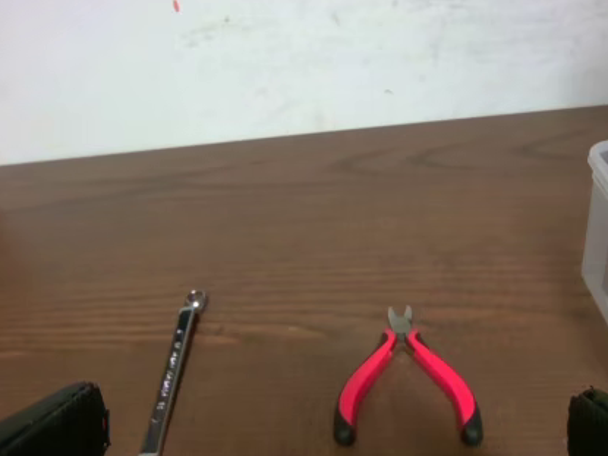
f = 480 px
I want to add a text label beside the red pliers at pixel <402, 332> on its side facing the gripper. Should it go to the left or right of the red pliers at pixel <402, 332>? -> left
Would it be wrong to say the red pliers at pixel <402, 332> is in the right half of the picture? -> no
